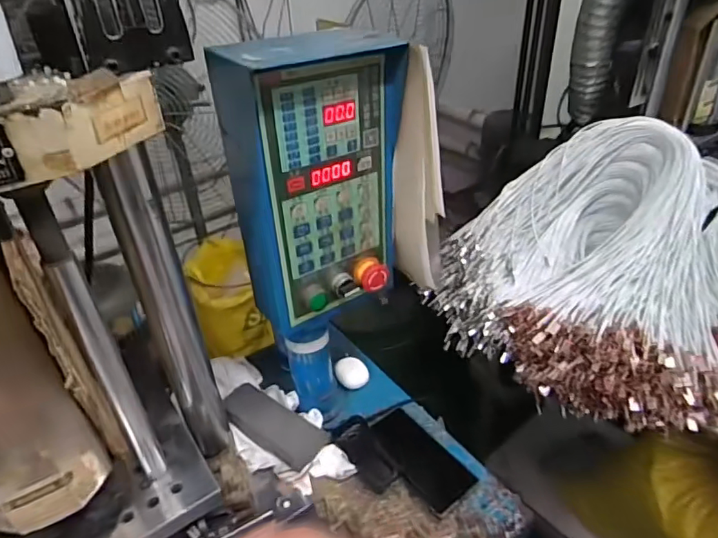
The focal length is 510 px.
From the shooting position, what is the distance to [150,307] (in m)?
0.556

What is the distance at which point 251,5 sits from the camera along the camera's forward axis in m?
1.950

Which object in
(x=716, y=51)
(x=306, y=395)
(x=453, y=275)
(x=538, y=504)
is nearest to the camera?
(x=306, y=395)

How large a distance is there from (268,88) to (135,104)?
124 millimetres

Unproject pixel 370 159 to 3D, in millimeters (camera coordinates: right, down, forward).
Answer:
(14, -124, 578)

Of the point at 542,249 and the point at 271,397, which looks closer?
the point at 271,397

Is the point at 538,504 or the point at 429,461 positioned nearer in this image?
the point at 429,461

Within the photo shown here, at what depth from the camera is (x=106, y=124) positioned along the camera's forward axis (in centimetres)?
37.5

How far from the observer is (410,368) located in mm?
1608

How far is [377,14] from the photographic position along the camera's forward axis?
1468mm

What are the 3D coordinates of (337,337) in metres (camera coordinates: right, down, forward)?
(-0.036, 0.116, 0.883)

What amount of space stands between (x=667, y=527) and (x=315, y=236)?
92.9 centimetres

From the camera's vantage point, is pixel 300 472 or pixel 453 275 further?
pixel 453 275

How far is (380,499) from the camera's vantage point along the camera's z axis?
65.6 cm

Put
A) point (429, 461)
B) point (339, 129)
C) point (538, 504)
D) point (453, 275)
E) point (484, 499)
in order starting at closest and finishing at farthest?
point (339, 129), point (484, 499), point (429, 461), point (453, 275), point (538, 504)

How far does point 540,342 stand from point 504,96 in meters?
1.757

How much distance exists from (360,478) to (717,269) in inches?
31.28

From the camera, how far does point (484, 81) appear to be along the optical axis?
238.9 cm

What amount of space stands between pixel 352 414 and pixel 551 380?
1.064 feet

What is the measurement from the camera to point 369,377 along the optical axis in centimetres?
80.5

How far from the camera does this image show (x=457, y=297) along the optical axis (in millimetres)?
975

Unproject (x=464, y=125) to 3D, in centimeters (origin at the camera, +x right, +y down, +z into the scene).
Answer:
(53.2, -72.5, 255.0)

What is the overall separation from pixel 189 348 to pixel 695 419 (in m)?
0.716
